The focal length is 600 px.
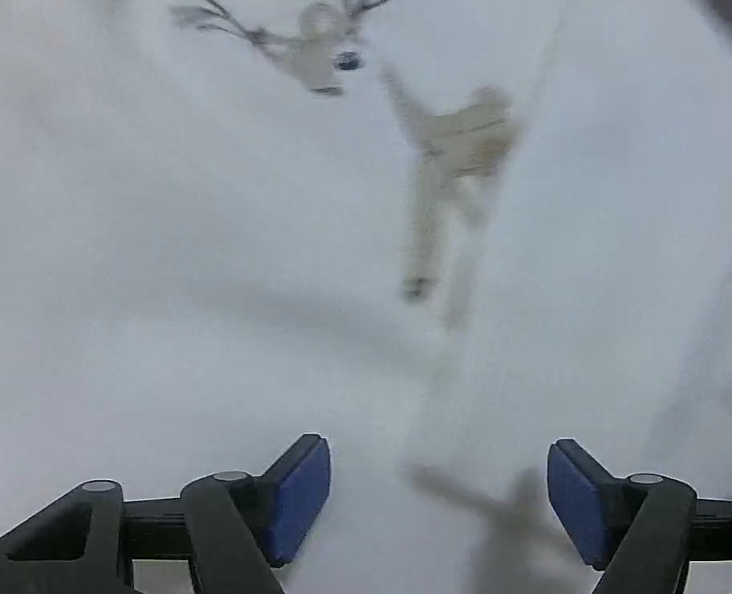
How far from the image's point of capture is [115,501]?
89 mm

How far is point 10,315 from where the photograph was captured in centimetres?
14.1

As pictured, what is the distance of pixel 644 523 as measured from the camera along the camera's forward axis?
8.1cm

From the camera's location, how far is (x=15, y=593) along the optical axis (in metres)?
0.061

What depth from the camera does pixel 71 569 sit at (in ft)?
0.224

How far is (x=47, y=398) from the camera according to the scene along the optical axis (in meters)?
0.139

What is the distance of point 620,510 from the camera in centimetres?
9.4

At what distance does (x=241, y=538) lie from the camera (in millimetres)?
82

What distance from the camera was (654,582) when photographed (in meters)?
0.065
